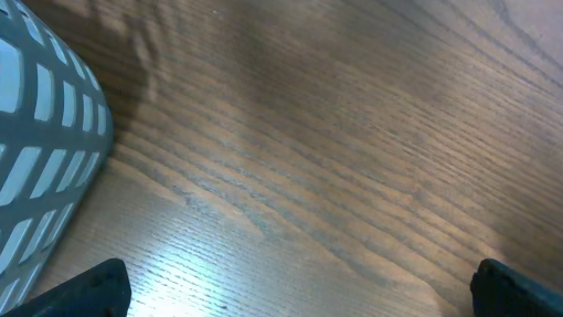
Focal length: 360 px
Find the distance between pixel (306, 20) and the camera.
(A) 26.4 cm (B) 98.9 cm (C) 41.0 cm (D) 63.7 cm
(A)
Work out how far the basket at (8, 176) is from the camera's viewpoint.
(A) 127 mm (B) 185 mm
(A)
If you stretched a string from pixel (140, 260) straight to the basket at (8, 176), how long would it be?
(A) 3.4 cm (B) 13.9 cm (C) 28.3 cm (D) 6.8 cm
(B)
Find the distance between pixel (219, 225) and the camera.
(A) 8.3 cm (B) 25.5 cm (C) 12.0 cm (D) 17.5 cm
(B)
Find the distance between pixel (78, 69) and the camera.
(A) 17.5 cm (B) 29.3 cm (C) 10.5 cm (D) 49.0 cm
(A)
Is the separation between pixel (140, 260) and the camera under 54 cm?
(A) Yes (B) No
(A)
